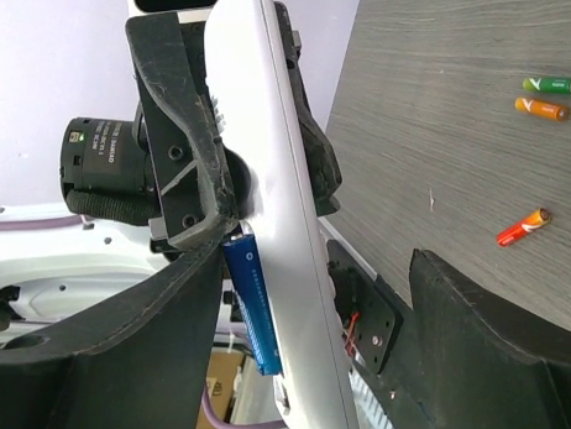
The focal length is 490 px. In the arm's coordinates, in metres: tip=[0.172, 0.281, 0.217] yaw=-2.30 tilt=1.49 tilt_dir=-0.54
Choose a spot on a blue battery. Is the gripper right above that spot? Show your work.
Blue battery: at (241, 254)
Going straight down, the gripper lands at: (315, 255)
Gap right in the image ≈ -0.002 m
Gap up in the image ≈ -0.003 m
Image right, in the arm's axes = (cos(yaw), sin(yaw)) = (cos(-2.30), sin(-2.30)) = (-0.666, -0.746)
Image up, in the arm's axes = (-sin(yaw), cos(yaw)) = (0.746, -0.666)
Move = gap right × image right + gap up × image up = -0.002 × (-0.666, -0.746) + (-0.003) × (0.746, -0.666) = (-0.001, 0.003) m
Target = tip + move = (0.172, 0.281) + (-0.001, 0.003) = (0.171, 0.284) m
Length of the move = √((-0.001)² + 0.003²) = 0.003 m
Lined up (within 0.02 m)? 0.003 < 0.02, so yes
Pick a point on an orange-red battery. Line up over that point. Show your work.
Orange-red battery: at (538, 219)
Going straight down, the gripper lands at: (315, 255)
Gap right in the image ≈ -0.078 m, after correcting for the viewing angle (in raw pixels, the point is right of the landing spot)
Gap up in the image ≈ 0.083 m
Image right, in the arm's axes = (cos(yaw), sin(yaw)) = (cos(-2.30), sin(-2.30)) = (-0.666, -0.746)
Image up, in the arm's axes = (-sin(yaw), cos(yaw)) = (0.746, -0.666)
Move = gap right × image right + gap up × image up = -0.078 × (-0.666, -0.746) + 0.083 × (0.746, -0.666) = (0.114, 0.003) m
Target = tip + move = (0.172, 0.281) + (0.114, 0.003) = (0.286, 0.284) m
Length of the move = √(0.114² + 0.003²) = 0.114 m
Lined up before the move (within 0.02 m)? 0.114 ≥ 0.02, so no
